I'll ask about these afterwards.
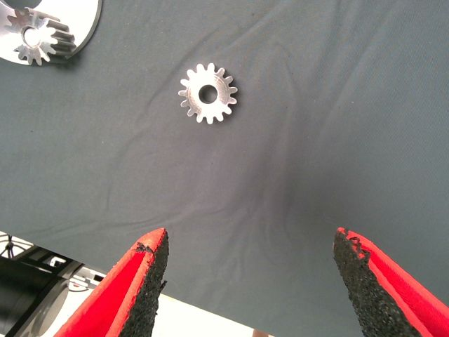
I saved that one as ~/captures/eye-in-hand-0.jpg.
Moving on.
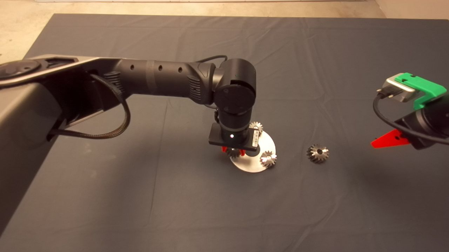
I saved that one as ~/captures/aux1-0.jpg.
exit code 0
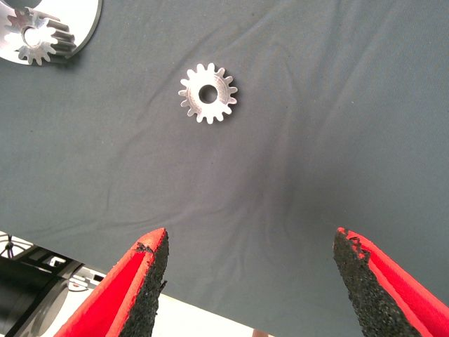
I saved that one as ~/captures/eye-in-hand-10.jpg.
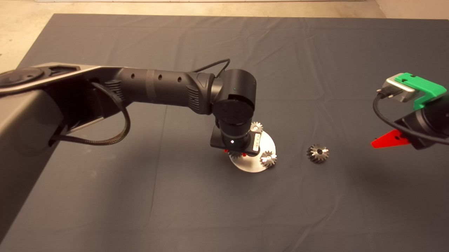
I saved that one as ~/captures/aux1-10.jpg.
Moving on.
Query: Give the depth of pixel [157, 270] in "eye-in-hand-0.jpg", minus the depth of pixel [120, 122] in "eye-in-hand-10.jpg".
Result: -18 cm
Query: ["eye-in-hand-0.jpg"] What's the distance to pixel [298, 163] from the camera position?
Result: Roughly 27 cm
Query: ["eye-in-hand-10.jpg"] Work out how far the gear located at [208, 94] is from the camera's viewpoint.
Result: Roughly 25 cm
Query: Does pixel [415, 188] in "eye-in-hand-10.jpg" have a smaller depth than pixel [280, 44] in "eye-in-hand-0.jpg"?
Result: No
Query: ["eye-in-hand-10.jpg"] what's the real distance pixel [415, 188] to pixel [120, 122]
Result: Roughly 31 cm
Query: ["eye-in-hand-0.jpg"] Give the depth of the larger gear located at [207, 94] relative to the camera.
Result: Roughly 25 cm
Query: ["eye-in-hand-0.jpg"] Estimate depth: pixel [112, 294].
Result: Roughly 7 cm
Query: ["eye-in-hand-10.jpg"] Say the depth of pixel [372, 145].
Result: Roughly 26 cm
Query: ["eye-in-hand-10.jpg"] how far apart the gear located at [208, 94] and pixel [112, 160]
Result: Roughly 12 cm
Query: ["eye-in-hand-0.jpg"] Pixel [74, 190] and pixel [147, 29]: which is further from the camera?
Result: Pixel [74, 190]
